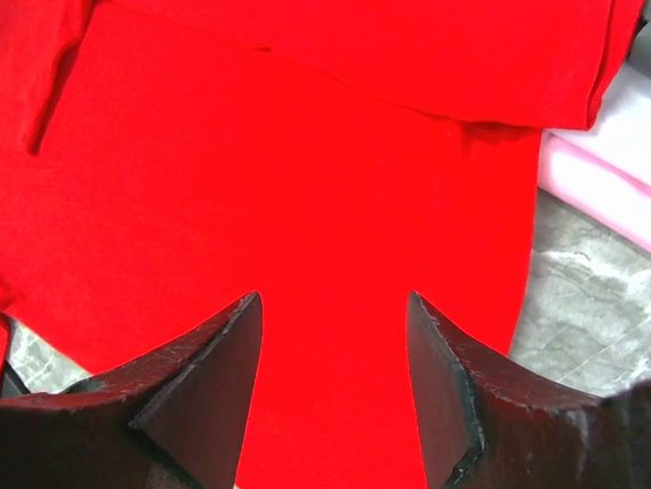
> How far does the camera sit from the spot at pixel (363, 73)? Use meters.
about 0.259 meters
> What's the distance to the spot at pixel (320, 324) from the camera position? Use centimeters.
about 26.5 centimeters
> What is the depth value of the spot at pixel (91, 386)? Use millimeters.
about 78 millimeters
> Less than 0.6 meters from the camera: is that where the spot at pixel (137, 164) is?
yes
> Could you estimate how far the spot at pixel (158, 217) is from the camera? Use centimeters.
about 31.9 centimeters
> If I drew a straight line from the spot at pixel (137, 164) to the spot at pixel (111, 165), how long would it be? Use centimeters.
about 2.6 centimeters
